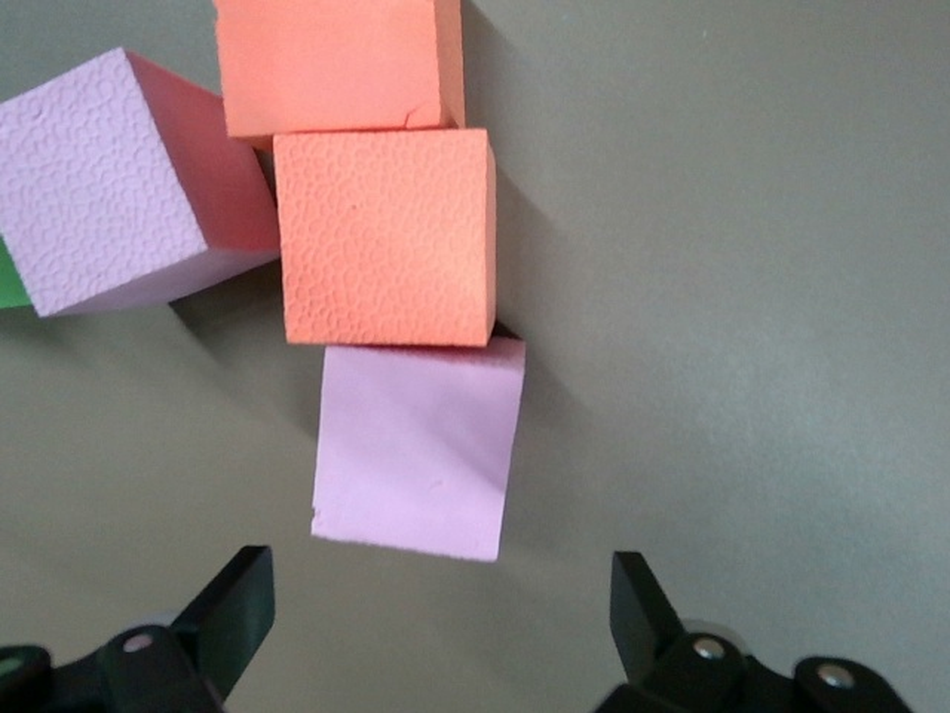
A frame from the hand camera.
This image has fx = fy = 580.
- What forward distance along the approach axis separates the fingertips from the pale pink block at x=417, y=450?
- 15mm
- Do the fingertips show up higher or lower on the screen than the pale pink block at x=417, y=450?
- lower
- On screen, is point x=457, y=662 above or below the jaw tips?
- below
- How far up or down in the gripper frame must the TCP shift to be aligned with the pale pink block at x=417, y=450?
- up by 34mm
